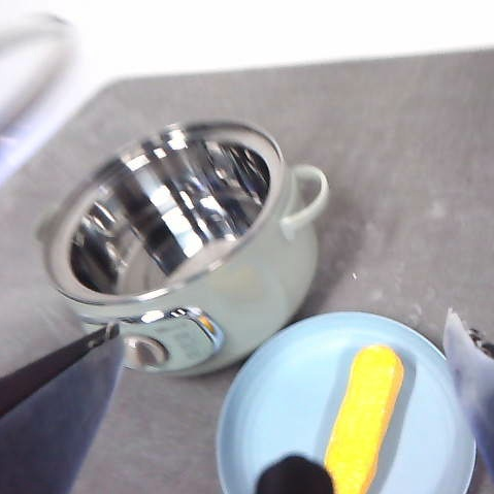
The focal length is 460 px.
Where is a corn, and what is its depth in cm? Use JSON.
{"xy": [362, 418], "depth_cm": 34.1}
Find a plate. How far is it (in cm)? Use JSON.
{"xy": [280, 414], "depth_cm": 39.7}
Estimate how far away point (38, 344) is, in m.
0.54
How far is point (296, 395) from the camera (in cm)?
40.4
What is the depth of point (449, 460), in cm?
33.4
